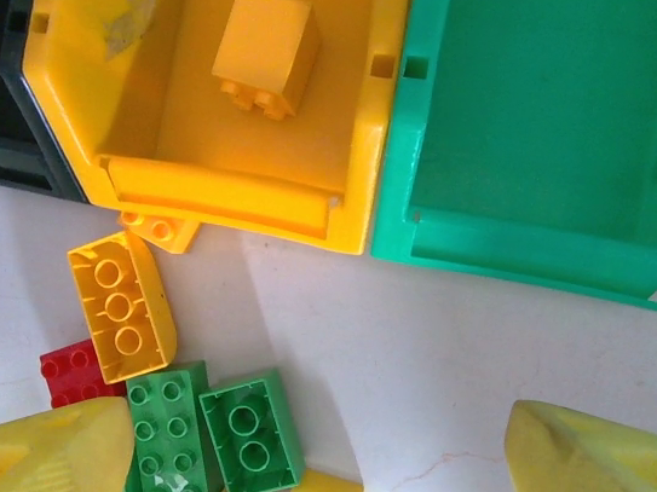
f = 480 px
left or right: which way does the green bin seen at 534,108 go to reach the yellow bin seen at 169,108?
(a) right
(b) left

b

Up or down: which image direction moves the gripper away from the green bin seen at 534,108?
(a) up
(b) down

b

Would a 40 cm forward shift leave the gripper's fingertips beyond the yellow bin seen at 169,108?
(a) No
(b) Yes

b

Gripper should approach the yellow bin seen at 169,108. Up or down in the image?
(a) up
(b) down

a

